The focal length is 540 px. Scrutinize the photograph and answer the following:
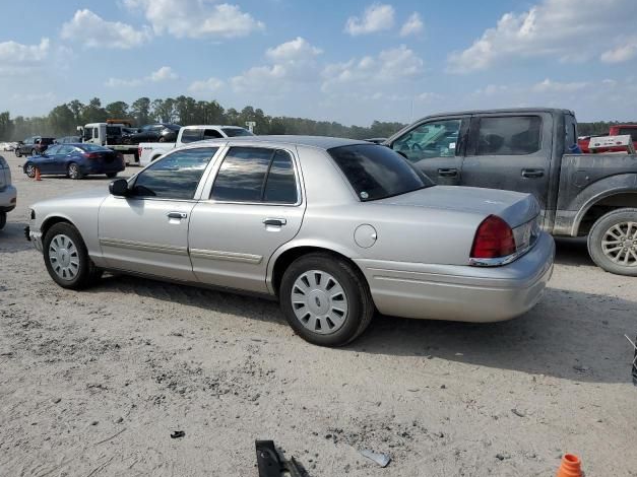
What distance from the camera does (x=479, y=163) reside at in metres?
6.87

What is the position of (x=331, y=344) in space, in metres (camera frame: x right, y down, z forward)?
(0.10, 0.79, 4.02)

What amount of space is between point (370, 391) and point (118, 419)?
1499mm

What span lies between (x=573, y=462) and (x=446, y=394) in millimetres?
1080

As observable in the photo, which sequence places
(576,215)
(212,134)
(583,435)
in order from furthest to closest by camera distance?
(212,134) → (576,215) → (583,435)

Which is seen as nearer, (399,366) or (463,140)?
(399,366)

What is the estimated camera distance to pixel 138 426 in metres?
3.00

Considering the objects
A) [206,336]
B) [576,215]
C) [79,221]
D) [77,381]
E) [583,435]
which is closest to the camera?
[583,435]

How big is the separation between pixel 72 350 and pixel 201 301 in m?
1.35

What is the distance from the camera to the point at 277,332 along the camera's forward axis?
441 cm

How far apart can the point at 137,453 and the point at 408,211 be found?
7.29 feet

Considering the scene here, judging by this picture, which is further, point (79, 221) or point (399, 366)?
point (79, 221)

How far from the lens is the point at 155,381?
355 centimetres

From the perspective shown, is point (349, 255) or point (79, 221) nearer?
point (349, 255)

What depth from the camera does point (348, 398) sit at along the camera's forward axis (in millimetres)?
3321

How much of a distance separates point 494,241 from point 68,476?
2.75 metres

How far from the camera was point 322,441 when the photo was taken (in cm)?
287

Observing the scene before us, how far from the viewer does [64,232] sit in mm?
5391

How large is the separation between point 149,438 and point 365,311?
168cm

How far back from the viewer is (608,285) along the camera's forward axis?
572cm

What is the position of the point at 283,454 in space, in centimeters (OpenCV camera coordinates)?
(-18, 110, 276)

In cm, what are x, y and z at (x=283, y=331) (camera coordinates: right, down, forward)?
(-28, 76, 443)

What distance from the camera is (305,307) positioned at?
406 cm
